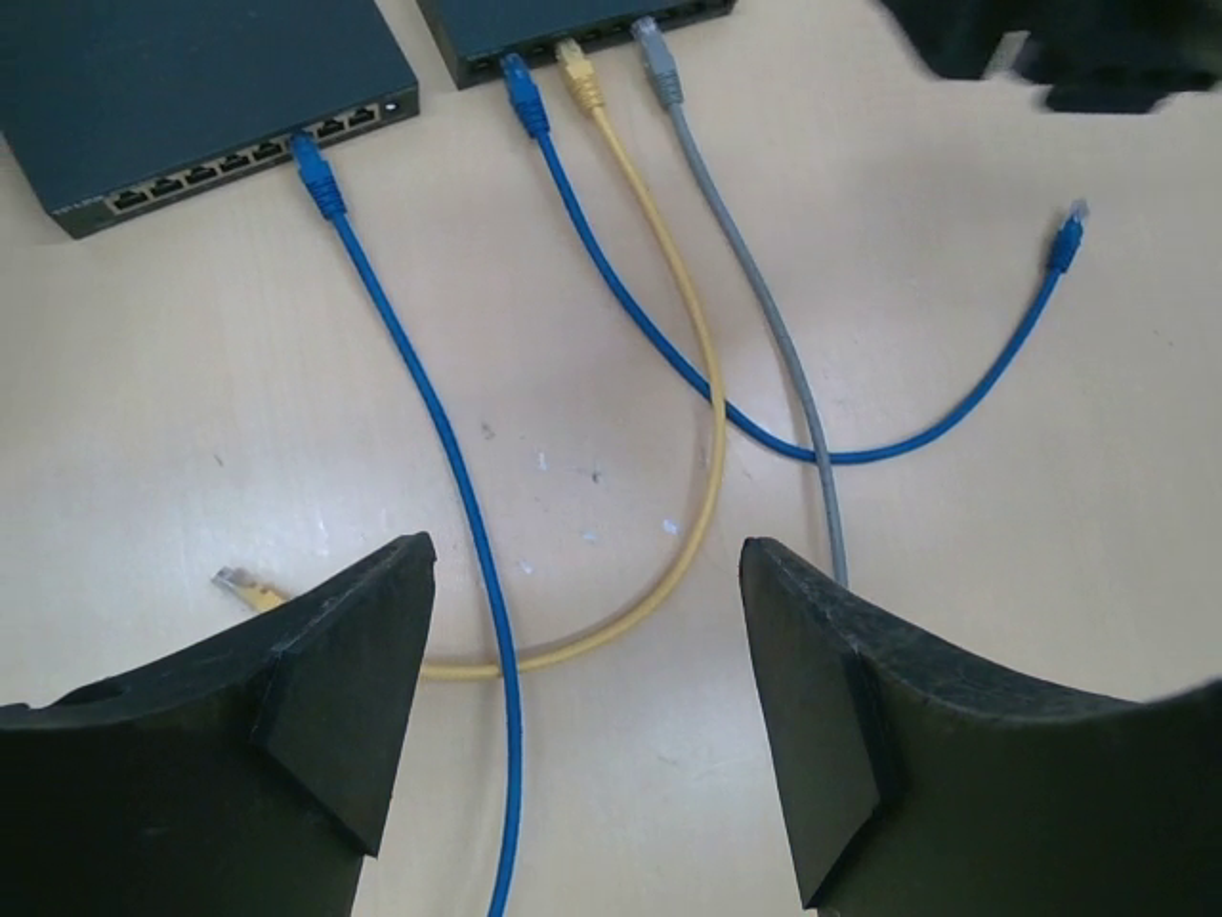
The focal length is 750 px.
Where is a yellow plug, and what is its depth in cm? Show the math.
Pixel: (575, 65)
Edge pixels: (567, 39), (591, 111)
Apparent size = sqrt((591 - 567)**2 + (111 - 39)**2) = 76 px
Physical size ~ 3.5 cm
Depth = focal length * physical size / apparent size = 750 * 3.5 / 76 = 34.5 cm
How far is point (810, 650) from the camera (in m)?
0.10
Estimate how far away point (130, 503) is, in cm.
30.0
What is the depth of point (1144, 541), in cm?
41.5
